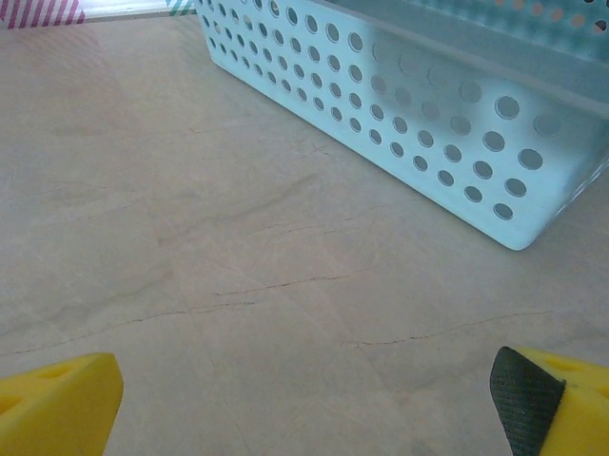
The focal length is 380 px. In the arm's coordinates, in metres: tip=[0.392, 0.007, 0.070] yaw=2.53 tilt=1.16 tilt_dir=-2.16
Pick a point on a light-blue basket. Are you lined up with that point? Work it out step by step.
Light-blue basket: at (477, 100)
Going straight down, the gripper lands at: (314, 426)
Offset right in the image ≈ 0.067 m
Offset up in the image ≈ 0.097 m
Image right, in the arm's axes = (cos(yaw), sin(yaw)) = (cos(2.53), sin(2.53)) = (-0.819, 0.574)
Image up, in the arm's axes = (-sin(yaw), cos(yaw)) = (-0.574, -0.819)
Move = offset right · image right + offset up · image up = 0.067 · (-0.819, 0.574) + 0.097 · (-0.574, -0.819) = (-0.111, -0.041) m
New position = tip + move = (0.392, 0.007) + (-0.111, -0.041) = (0.281, -0.034) m
Distance to move = √((-0.111)² + (-0.041)²) = 0.118 m
Lined up (within 0.02 m)? 0.118 ≥ 0.02, so no
